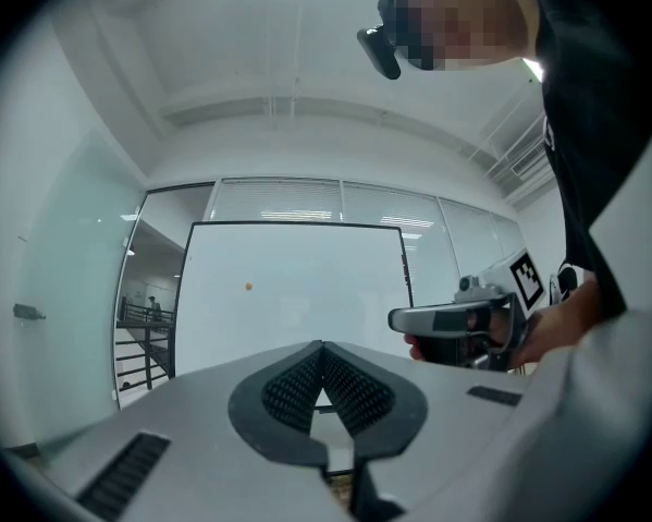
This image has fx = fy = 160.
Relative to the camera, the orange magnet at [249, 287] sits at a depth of 72 centimeters.
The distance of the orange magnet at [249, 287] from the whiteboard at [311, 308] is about 31 centimeters.
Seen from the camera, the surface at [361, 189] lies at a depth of 142 centimeters.
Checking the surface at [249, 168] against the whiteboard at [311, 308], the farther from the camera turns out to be the surface at [249, 168].
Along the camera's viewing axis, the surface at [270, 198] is 127 centimeters out.
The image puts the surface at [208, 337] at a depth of 63 centimeters.
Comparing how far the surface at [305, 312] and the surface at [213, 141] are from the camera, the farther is the surface at [213, 141].
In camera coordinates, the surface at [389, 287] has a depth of 80 centimeters.
